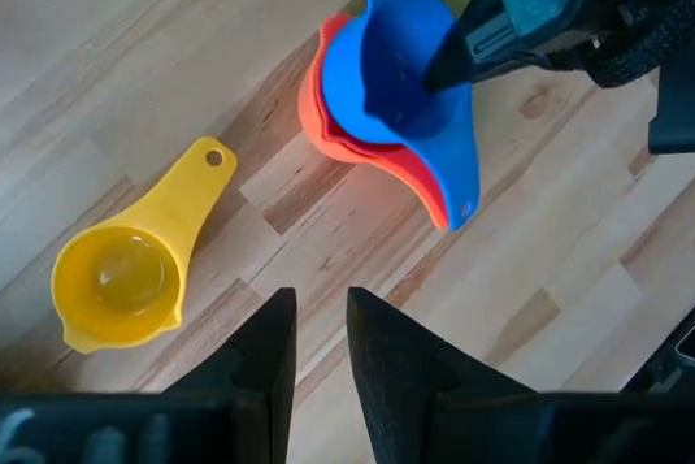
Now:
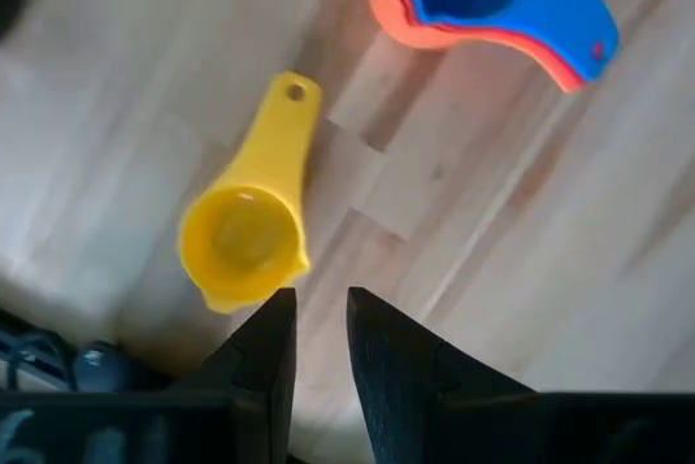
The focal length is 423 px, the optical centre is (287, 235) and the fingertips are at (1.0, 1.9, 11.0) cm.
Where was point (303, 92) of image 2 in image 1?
[220, 160]
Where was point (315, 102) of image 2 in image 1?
[229, 171]
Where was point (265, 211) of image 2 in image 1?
[153, 259]
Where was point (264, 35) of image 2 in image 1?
[199, 101]
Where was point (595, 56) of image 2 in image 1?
[461, 209]
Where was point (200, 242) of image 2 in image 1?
[77, 272]
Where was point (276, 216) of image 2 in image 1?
[162, 267]
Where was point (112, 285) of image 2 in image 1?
out of view
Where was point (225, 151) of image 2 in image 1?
[132, 191]
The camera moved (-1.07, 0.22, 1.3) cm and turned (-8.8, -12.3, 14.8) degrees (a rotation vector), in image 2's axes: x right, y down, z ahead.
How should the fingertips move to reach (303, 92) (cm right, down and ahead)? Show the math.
Match in image 1: (220, 160)
Lens distortion: small
Without the rotation = (220, 160) rotated by (8.8, 12.3, -14.8) degrees = (284, 101)
Parallax in x = 284 - 303 = -19 px
Pixels from centre = 284 - 287 = -3 px
Depth = (focal length * move right - pixels from centre * move ahead) / parallax = (423 * (-1.07) - (-3) * 1.3) / (-19) = (-452.61 - (-3.9)) / (-19) = -448.71 / (-19) = 23.6 cm
Right of the camera = (x - centre x) * depth / focal length = (303 - 287) * 23.6 / 423 = 0.9 cm
Down from the camera = (y - centre y) * depth / focal length = (92 - 235) * 23.6 / 423 = -8.0 cm
Offset = (right, down, depth) - fingertips = (0.9, -8.0, 23.6) - (1.0, 1.9, 11.0) = (-0.1, -9.9, 12.6) cm
Would the fingertips close on that exact spot? no
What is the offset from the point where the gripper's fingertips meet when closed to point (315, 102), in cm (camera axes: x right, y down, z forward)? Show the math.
Match in image 1: (229, 171)
Lens distortion: small
Without the rotation = (229, 171) rotated by (8.8, 12.3, -14.8) degrees = (296, 110)
Parallax in x = 296 - 315 = -19 px
Pixels from centre = 296 - 287 = 9 px
Depth = (focal length * move right - pixels from centre * move ahead) / parallax = (423 * (-1.07) - 9 * 1.3) / (-19) = (-452.61 - 11.7) / (-19) = -464.31 / (-19) = 24.4 cm
Right of the camera = (x - centre x) * depth / focal length = (315 - 287) * 24.4 / 423 = 1.6 cm
Down from the camera = (y - centre y) * depth / focal length = (102 - 235) * 24.4 / 423 = -7.7 cm
Offset = (right, down, depth) - fingertips = (1.6, -7.7, 24.4) - (1.0, 1.9, 11.0) = (0.6, -9.6, 13.4) cm
Would the fingertips close on that exact spot? no
